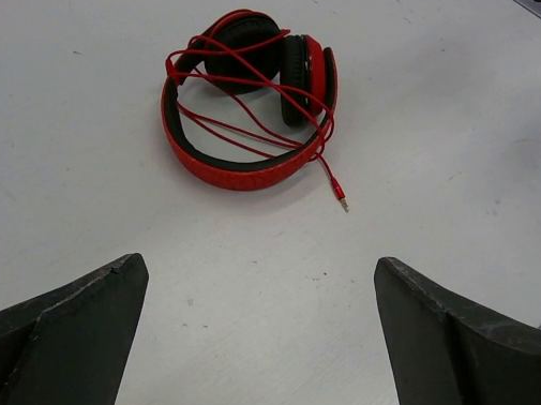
Is the ear cup at pixel (254,29) further left than the gripper is? Write 1 for yes and 0 for no. 1
How far does the arm still need to advance before the fingertips are even with the ear cup at pixel (254,29) in mm? 319 mm more.
